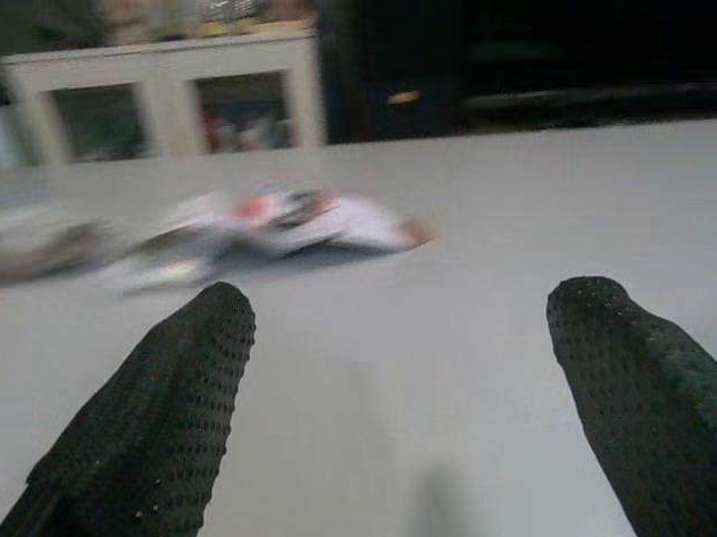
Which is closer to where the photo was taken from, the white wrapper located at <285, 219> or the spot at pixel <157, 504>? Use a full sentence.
In the comparison between the white wrapper located at <285, 219> and the spot at pixel <157, 504>, the closer to the camera is the spot at pixel <157, 504>.
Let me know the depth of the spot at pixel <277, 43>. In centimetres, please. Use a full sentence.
The spot at pixel <277, 43> appears at a camera distance of 101.2 centimetres.
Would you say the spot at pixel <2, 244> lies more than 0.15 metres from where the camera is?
Yes
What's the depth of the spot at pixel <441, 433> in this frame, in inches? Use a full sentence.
From the viewpoint of this photo, the spot at pixel <441, 433> is 7.8 inches away.
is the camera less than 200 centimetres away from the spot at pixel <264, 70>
Yes
